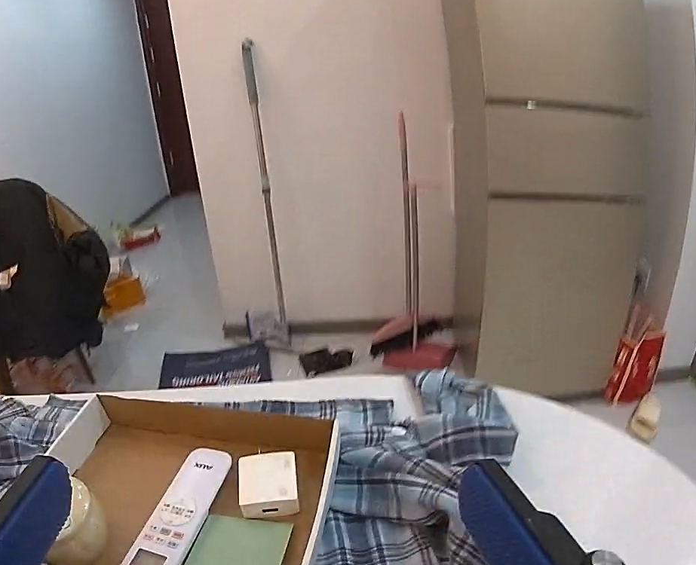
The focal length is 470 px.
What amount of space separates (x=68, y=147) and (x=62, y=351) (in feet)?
6.042

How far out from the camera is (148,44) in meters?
3.660

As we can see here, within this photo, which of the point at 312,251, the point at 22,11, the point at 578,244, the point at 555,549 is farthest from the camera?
the point at 22,11

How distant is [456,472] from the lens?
0.311m

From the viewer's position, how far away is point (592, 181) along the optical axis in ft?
3.735

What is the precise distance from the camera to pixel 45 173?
2343mm

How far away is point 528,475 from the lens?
0.350m

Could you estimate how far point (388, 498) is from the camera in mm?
320

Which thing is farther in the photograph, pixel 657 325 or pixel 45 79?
pixel 45 79

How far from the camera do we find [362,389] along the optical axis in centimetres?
46.7

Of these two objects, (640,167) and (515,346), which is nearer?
(640,167)

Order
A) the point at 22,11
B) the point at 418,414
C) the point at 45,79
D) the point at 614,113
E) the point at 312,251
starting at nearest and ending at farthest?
the point at 418,414, the point at 614,113, the point at 312,251, the point at 22,11, the point at 45,79

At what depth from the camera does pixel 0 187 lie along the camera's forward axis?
3.918 ft

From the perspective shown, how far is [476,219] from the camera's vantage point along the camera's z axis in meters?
1.335

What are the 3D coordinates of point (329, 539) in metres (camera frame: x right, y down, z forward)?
(-0.008, 0.185, 0.300)

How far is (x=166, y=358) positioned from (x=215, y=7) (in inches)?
54.55

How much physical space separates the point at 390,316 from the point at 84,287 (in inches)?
45.74

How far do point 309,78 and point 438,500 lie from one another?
148.8 cm

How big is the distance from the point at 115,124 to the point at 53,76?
0.897 metres

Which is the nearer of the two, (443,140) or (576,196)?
(576,196)

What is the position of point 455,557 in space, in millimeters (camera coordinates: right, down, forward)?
(80, 178, 264)

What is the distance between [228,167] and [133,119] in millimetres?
2597

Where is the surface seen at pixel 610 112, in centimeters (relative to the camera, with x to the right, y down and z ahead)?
(72.4, -46.3, 104.8)
